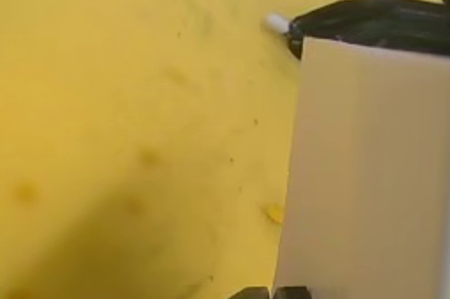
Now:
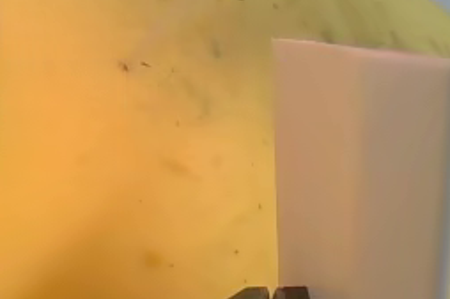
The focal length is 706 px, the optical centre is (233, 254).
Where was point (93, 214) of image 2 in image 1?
[92, 106]
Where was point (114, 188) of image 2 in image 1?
[114, 85]
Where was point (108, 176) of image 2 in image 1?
[109, 73]
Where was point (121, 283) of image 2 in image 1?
[118, 173]
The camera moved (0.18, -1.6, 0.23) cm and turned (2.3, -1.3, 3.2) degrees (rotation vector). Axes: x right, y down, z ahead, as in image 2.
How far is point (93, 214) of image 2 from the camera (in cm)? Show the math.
Match in image 1: (92, 106)
Lens distortion: small
Without the rotation = (92, 106) rotated by (-2.3, 1.3, -3.2) degrees = (102, 143)
Shift in y = 143 - 214 = -71 px
Pixels from centre = 143 - 254 = -111 px
Depth = (focal length * move down - pixels from centre * move ahead) / shift = (706 * (-1.6) - (-111) * 0.23) / (-71) = (-1129.6 - (-25.53)) / (-71) = -1104.07 / (-71) = 15.6 cm
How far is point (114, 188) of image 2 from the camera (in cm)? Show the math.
Match in image 1: (114, 85)
Lens distortion: small
Without the rotation = (114, 85) rotated by (-2.3, 1.3, -3.2) degrees = (123, 122)
Shift in y = 122 - 188 = -66 px
Pixels from centre = 122 - 254 = -132 px
Depth = (focal length * move down - pixels from centre * move ahead) / shift = (706 * (-1.6) - (-132) * 0.23) / (-66) = (-1129.6 - (-30.36)) / (-66) = -1099.24 / (-66) = 16.7 cm
